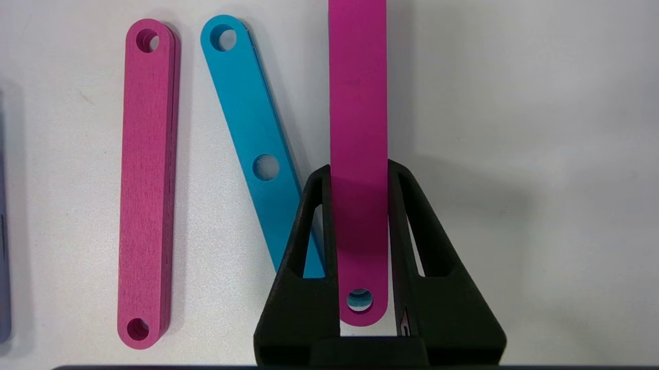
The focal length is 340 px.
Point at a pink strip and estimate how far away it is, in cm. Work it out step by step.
Position in the image: (358, 128)
Edge pixels: (330, 164), (387, 163)
Apparent span = √((387 − 330)² + (164 − 163)²) = 57 px
Real span ≈ 1.9 cm
Depth = focal length × real span / apparent span = 340 × 1.9 / 57 = 11.3 cm
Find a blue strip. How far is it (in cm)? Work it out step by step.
Position in the image: (252, 138)
Edge pixels: (235, 147), (283, 131)
Apparent span = √((283 − 235)² + (147 − 131)²) = 51 px
Real span ≈ 1.9 cm
Depth = focal length × real span / apparent span = 340 × 1.9 / 51 = 12.7 cm
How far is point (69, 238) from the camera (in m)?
0.139
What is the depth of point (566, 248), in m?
0.125
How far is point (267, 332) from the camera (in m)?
0.074
